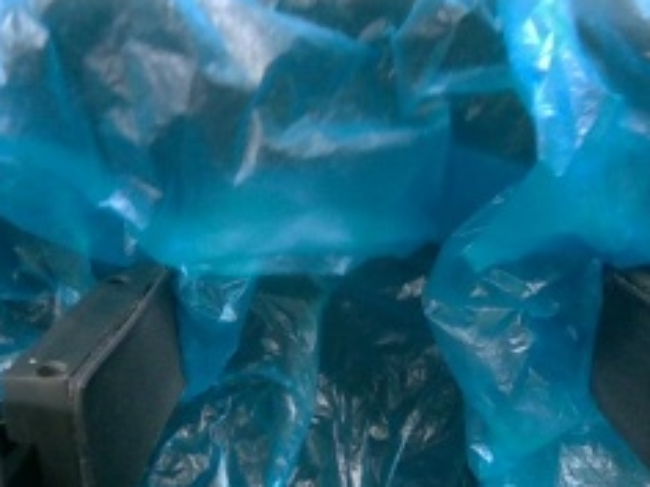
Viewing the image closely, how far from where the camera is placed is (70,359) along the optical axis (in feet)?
0.230

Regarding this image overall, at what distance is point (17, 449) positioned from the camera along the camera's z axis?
0.066 meters

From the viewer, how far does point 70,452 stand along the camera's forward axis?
6.7cm

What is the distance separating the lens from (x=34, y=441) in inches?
2.63

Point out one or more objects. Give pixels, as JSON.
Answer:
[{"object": "blue bag", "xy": [298, 185]}]
